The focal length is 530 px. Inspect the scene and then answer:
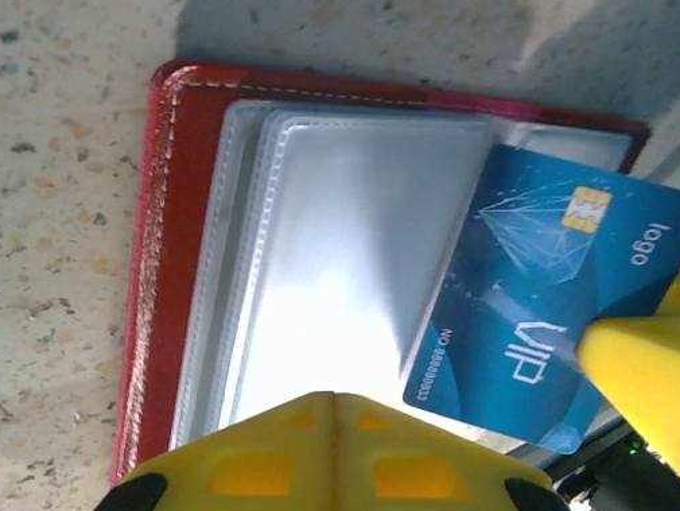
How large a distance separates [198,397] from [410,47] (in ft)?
0.278

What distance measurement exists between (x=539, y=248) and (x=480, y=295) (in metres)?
0.020

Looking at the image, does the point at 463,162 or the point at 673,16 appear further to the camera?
the point at 673,16

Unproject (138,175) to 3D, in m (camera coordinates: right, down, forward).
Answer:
(-0.034, -0.013, 0.087)

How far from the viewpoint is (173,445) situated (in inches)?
4.62

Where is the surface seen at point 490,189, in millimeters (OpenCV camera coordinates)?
(37, -16, 130)

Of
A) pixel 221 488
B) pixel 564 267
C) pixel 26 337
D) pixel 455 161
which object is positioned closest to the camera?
pixel 221 488

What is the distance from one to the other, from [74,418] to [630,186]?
136 millimetres

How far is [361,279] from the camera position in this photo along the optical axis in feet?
0.389

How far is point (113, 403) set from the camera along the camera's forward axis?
0.369ft

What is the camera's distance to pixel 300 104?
8.9 cm

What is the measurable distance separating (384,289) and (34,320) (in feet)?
0.240

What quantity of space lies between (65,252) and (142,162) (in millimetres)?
20

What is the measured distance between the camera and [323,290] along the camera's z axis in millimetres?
113

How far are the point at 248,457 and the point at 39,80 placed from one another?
0.195 feet

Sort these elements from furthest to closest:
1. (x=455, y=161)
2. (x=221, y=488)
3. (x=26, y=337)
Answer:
1. (x=455, y=161)
2. (x=26, y=337)
3. (x=221, y=488)

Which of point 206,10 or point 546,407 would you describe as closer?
point 206,10

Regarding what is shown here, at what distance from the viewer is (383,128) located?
0.097 metres

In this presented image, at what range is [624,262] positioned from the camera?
13.4 centimetres

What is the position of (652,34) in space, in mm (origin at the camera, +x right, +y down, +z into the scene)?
(91, -64, 150)

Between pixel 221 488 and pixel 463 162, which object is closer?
pixel 221 488

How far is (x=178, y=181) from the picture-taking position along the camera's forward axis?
0.276 ft

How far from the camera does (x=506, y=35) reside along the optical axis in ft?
0.386
